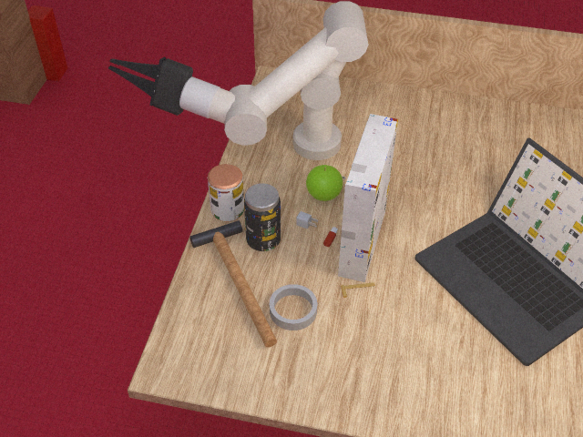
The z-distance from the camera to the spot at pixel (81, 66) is 312 centimeters.
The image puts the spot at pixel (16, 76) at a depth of 286 centimeters.
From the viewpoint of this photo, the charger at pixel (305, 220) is 166 centimeters away.
